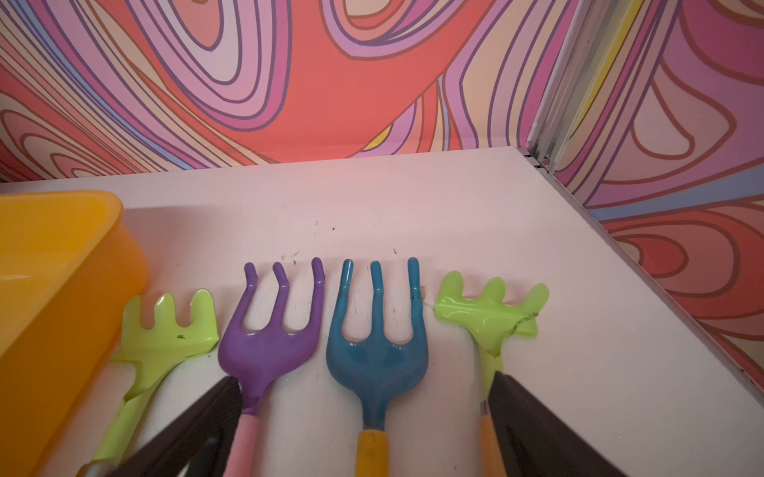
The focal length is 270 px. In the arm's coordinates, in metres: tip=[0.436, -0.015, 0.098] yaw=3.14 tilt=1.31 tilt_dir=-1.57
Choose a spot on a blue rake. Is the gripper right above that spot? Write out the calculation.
Blue rake: at (376, 359)
Where the gripper would land: (374, 449)
Gap right in the image ≈ 0.001 m
Gap up in the image ≈ 0.048 m
Image right, in the arm's axes = (cos(yaw), sin(yaw)) = (cos(3.14), sin(3.14)) = (-1.000, 0.002)
Image up, in the arm's axes = (-sin(yaw), cos(yaw)) = (-0.002, -1.000)
Move = gap right × image right + gap up × image up = 0.001 × (-1.000, 0.002) + 0.048 × (-0.002, -1.000) = (-0.001, -0.048) m
Goal = tip + move = (0.436, -0.015) + (-0.001, -0.048) = (0.435, -0.063) m
Distance to move = √((-0.001)² + (-0.048)²) = 0.048 m
Lined up (within 0.02 m)? 0.048 ≥ 0.02, so no
